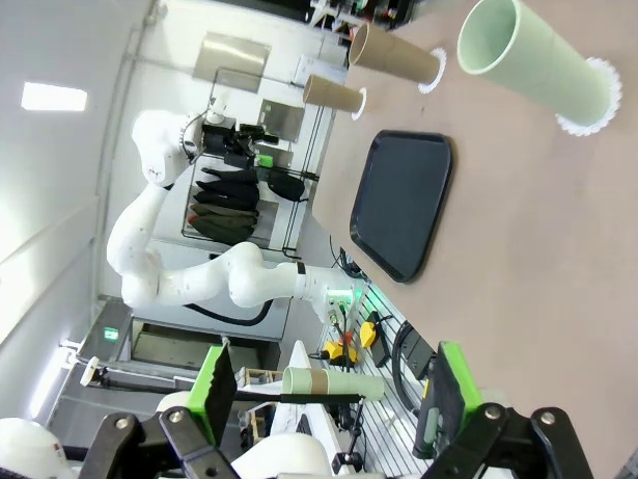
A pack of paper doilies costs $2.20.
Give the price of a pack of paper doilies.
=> A pack of paper doilies costs $2.20.
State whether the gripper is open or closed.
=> It's open
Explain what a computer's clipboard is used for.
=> It temporarily stores copied or cut data so that it can be pasted elsewhere.
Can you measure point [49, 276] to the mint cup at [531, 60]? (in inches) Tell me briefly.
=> A string stretched from point [49, 276] to the mint cup at [531, 60] would measure 132.0in.
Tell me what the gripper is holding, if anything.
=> Nothing
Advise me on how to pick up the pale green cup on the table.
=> Grip it gently around its sides so that it isn't crushed or tipped over.
